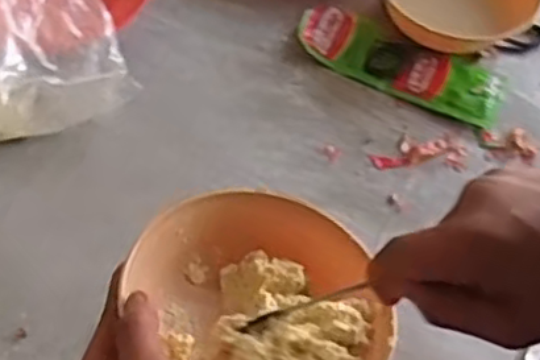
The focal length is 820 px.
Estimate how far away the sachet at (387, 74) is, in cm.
73.5
